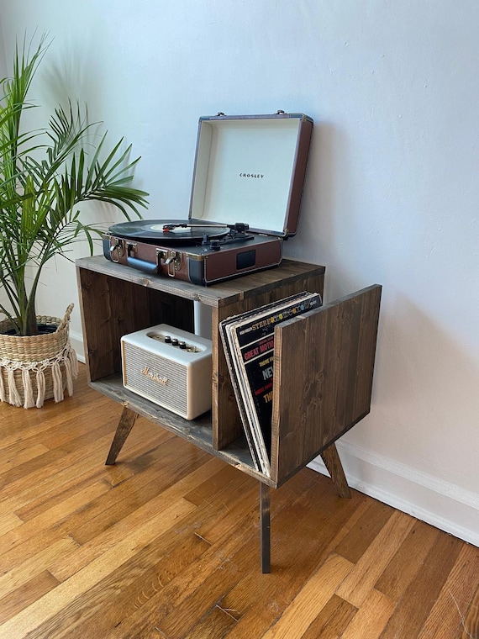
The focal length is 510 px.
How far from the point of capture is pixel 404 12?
1156 millimetres

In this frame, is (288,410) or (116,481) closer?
(288,410)

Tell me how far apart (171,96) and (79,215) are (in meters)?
0.76

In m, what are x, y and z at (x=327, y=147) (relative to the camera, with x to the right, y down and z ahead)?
(0.24, -0.46, 1.36)

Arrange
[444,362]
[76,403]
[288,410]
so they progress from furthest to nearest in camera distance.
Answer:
[76,403] > [444,362] > [288,410]

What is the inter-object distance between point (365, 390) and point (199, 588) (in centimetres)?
65

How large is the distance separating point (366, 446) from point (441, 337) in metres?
0.42

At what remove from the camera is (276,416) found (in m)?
1.06

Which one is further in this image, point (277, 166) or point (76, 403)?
point (76, 403)

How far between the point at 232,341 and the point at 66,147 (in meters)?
1.27

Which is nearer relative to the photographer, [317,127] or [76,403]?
[317,127]

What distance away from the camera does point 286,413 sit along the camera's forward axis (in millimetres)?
1087

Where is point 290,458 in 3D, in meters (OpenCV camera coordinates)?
(0.11, 0.31, 1.14)

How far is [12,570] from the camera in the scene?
4.08 feet

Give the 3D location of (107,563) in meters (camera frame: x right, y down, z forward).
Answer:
(-0.33, 0.61, 1.26)

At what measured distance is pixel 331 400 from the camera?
1.24 metres

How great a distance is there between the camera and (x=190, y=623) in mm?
1109

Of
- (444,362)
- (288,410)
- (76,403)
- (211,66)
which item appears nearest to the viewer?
(288,410)

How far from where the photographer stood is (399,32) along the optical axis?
117cm

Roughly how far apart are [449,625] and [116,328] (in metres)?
1.17

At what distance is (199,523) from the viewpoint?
4.58 feet

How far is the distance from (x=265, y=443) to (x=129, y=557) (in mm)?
482

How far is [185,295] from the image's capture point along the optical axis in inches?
46.2
